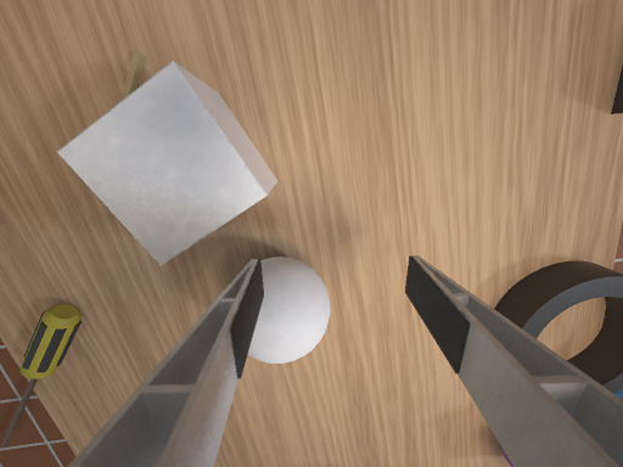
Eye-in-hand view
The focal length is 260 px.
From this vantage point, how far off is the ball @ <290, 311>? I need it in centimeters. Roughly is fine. 12 centimeters
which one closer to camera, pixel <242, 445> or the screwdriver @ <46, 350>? the screwdriver @ <46, 350>
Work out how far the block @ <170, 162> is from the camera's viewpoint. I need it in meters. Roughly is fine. 0.10 meters
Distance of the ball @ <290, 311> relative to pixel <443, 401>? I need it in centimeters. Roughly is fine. 18 centimeters
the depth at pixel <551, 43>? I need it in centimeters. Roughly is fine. 14 centimeters
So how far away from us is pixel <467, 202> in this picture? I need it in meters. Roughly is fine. 0.16 meters
